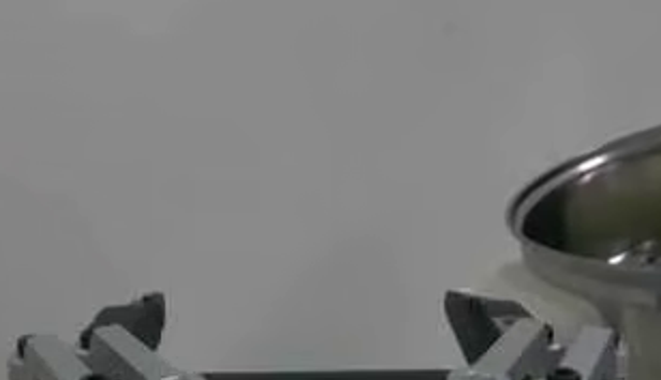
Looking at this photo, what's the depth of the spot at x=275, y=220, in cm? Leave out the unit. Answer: 66.7
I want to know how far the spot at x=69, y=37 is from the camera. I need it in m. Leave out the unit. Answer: 0.618
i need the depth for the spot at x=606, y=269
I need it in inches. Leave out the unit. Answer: 11.6
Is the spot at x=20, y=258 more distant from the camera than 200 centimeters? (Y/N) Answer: N
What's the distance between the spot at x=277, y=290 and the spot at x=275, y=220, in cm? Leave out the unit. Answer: 6.9
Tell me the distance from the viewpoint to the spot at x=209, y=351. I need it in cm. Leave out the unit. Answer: 68.7
